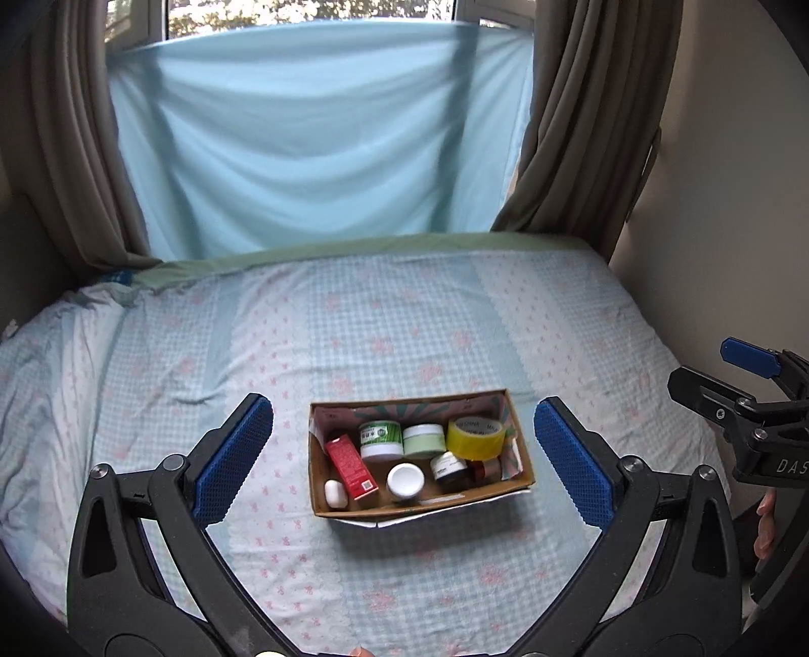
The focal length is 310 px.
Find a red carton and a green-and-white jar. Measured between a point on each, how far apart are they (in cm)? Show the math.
Red carton: at (350, 466), depth ≈ 43.1 cm
Green-and-white jar: at (380, 440), depth ≈ 44.2 cm
Difference in the image plane ≈ 6.4 cm
Depth difference = 44.2 - 43.1 = 1.1 cm
Straight-line distance = sqrt(difference in the image plane^2 + depth difference^2) = sqrt(6.4^2 + 1.1^2) = 6.5 cm
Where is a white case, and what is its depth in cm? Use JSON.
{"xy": [335, 493], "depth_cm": 39.1}
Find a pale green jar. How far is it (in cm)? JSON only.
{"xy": [422, 440], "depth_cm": 44.9}
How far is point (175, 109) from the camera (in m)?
0.571
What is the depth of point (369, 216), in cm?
102.4
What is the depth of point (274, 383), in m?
0.553
